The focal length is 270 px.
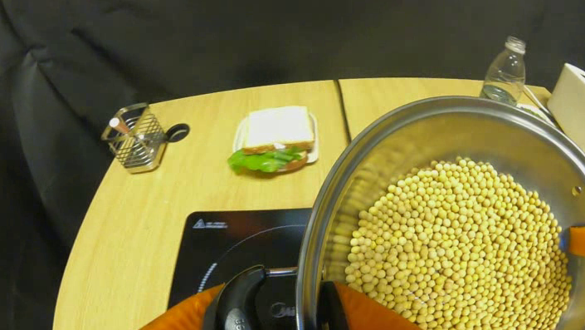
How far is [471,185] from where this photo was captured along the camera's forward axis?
191 mm

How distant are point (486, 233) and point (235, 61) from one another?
50.7 cm

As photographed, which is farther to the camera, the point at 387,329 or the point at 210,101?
the point at 210,101

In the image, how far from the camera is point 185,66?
48.0cm

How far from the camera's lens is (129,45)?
1.355 ft

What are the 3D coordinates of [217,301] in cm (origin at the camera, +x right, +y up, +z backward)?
(-3.5, -7.6, -11.0)

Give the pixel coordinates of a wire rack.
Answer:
[134,136]

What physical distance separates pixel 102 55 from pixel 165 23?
7.08 inches

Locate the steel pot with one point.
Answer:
(463, 233)

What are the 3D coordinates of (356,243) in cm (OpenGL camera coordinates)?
(4.5, -6.1, -17.4)

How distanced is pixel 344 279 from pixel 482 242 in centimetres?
11.9

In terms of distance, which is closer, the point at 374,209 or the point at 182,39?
the point at 374,209

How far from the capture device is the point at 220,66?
0.488 m

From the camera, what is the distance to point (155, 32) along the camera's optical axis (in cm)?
39.9

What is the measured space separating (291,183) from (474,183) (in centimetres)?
21.2

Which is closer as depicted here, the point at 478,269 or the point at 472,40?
the point at 478,269

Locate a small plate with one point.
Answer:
(314,155)

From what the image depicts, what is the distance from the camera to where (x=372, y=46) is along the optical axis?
0.450m

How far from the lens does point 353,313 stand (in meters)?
0.099

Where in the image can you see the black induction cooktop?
(231, 242)

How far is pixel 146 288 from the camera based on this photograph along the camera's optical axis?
9.72 inches
